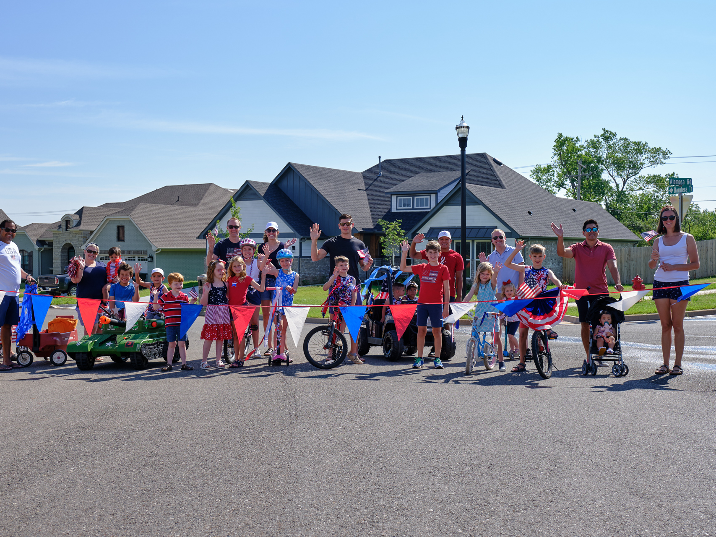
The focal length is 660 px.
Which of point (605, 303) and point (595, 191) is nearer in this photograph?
point (605, 303)

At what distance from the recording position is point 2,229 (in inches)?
391

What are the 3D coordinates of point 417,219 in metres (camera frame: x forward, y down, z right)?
(42.14, -3.12, 3.80)

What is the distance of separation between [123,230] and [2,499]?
47.6 metres

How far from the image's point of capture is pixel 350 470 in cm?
497

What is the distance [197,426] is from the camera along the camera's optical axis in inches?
247

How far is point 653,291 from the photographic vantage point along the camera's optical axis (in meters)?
8.99

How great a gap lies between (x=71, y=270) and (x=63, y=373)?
194 centimetres

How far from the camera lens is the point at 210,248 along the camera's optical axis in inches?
439

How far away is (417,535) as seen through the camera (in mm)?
3872

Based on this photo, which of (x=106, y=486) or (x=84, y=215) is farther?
(x=84, y=215)

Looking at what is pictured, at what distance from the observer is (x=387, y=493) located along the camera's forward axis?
450 cm

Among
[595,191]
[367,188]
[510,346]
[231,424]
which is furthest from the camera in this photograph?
[595,191]

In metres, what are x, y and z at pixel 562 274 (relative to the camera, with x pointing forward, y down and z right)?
(36.77, 0.31, 11.25)

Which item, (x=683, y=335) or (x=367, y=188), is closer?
(x=683, y=335)

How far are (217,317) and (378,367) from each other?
102 inches

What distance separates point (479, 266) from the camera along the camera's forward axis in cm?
1047

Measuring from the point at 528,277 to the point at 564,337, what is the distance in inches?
193

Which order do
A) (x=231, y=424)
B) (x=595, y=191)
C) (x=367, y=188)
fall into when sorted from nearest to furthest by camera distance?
(x=231, y=424)
(x=367, y=188)
(x=595, y=191)

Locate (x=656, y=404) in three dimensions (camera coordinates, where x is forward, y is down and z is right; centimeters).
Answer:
(709, 144, 316)

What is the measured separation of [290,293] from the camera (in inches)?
425

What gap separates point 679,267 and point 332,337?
4907 millimetres

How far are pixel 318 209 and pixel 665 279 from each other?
35743 mm
